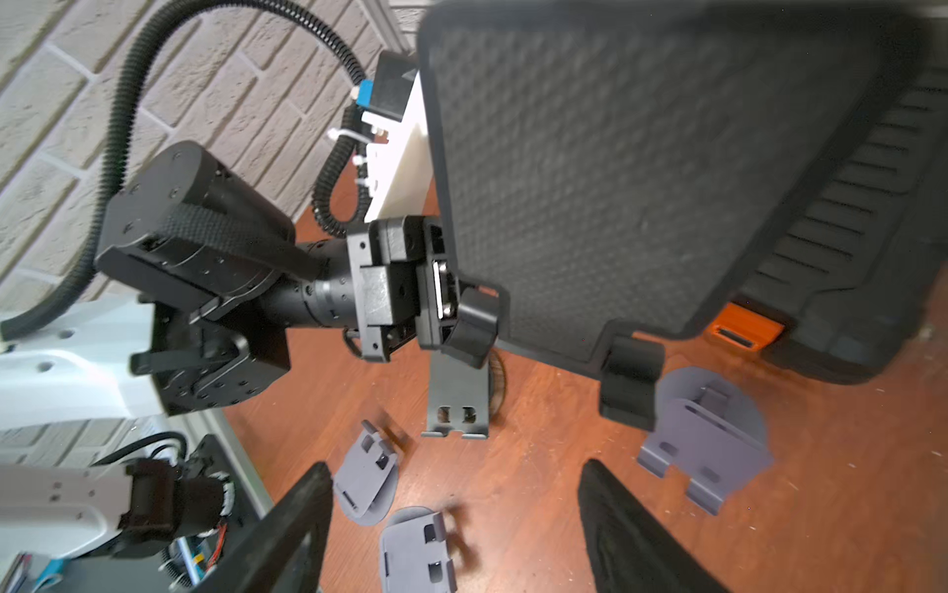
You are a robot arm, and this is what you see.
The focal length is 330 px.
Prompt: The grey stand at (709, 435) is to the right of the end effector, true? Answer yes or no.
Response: yes

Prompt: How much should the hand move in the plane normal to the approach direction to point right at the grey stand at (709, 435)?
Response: 170 millimetres right, 94 millimetres down

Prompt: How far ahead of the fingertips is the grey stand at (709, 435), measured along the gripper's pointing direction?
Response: approximately 100 millimetres

